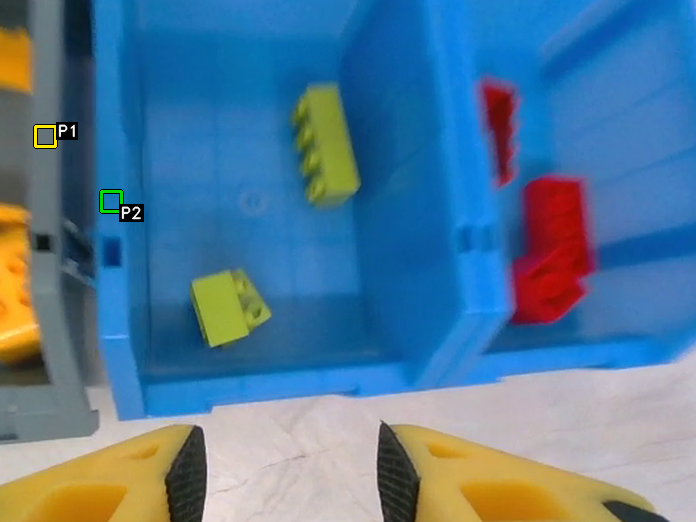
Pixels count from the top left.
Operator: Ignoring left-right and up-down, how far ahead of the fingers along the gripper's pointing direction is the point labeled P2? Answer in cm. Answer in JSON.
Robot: {"result_cm": 11.0}
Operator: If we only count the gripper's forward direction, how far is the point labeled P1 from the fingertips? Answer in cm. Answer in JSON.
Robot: {"result_cm": 11.5}
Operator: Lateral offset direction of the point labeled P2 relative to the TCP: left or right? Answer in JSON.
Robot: {"result": "left"}
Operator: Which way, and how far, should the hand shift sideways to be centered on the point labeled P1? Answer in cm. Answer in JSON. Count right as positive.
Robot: {"right_cm": -8.6}
